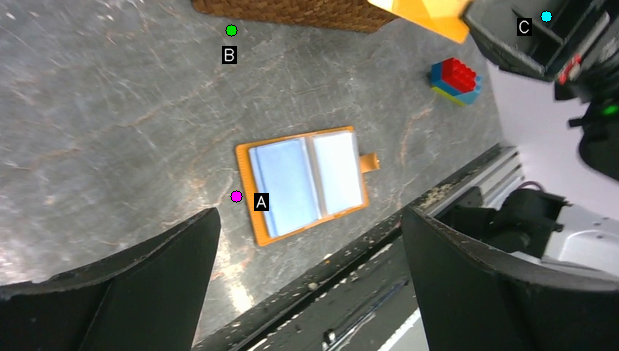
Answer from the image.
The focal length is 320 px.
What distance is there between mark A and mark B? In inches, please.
Around 6.6 inches
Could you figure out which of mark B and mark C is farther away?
Mark B
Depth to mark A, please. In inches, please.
Around 12.3 inches
